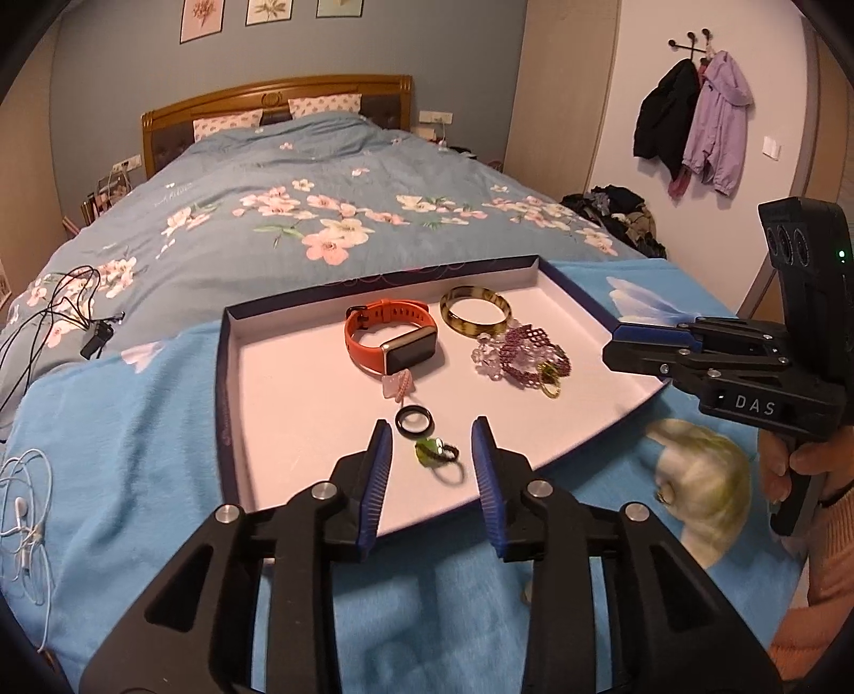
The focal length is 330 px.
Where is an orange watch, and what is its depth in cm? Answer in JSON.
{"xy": [413, 348], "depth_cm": 21.6}
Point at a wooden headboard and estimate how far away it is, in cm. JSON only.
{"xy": [387, 95], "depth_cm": 163.7}
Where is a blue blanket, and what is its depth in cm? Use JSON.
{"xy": [434, 615], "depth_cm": 11.3}
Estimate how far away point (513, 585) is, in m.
0.12
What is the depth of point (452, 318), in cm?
26.0
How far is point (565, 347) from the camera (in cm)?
26.2
